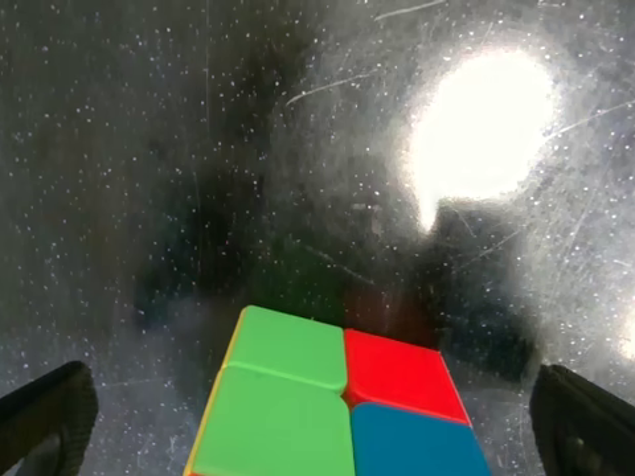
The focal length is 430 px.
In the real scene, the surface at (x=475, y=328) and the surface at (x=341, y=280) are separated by four centimetres, point to point.
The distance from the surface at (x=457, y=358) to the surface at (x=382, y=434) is four centimetres.
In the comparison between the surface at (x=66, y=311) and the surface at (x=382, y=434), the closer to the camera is the surface at (x=382, y=434).
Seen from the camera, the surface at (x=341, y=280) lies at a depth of eleven centimetres.
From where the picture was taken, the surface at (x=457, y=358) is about eleven centimetres away.
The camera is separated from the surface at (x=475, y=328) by eleven centimetres.
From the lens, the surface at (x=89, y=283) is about eleven centimetres away.
